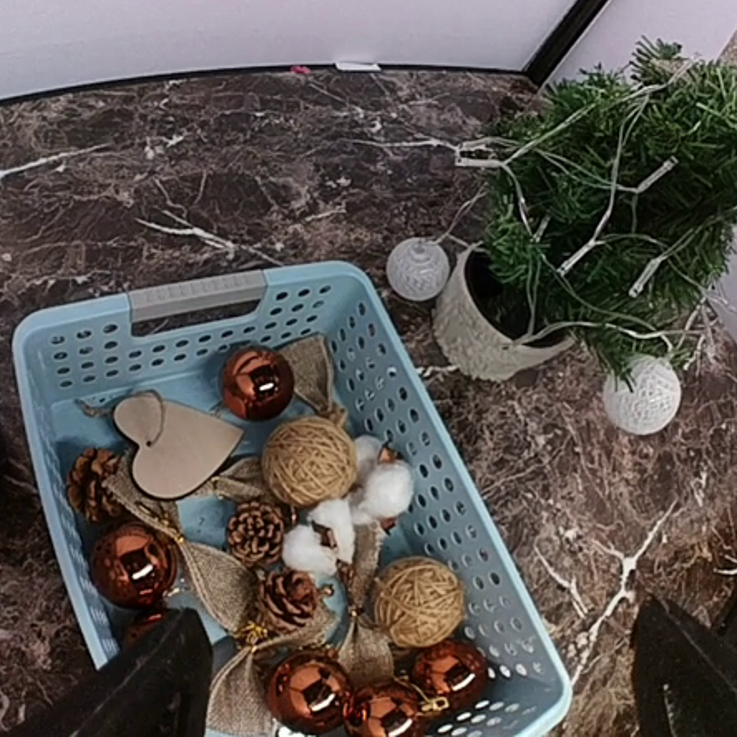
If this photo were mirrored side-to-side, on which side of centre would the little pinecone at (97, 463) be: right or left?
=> right
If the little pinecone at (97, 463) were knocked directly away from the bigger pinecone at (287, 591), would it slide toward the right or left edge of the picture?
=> left
